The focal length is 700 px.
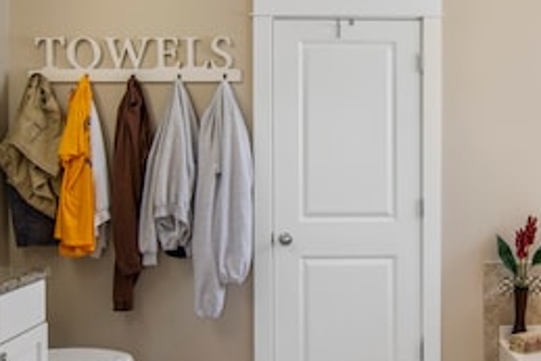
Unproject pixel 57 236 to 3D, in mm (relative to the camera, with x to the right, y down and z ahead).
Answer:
(-933, 251, 3276)

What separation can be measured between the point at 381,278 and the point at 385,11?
4.19 ft

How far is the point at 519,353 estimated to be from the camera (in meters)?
3.02

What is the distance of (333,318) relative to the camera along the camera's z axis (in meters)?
3.34

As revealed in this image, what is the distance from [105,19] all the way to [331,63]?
1.08 metres

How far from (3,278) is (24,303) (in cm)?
11

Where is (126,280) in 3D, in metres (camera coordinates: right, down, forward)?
(-0.64, 0.46, 3.31)

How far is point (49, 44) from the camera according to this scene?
11.2 ft

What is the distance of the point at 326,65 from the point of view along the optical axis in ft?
10.8

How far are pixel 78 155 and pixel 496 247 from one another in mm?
1976

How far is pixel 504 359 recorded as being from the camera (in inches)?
125

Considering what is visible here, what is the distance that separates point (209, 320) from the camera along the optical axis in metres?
3.39

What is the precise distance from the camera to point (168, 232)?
3257 mm

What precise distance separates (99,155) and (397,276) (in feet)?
4.90

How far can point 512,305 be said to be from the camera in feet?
10.6

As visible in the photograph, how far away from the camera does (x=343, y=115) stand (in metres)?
3.31

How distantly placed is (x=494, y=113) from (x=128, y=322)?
2006mm

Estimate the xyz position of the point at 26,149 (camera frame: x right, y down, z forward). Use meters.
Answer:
(-1.07, -0.14, 3.27)
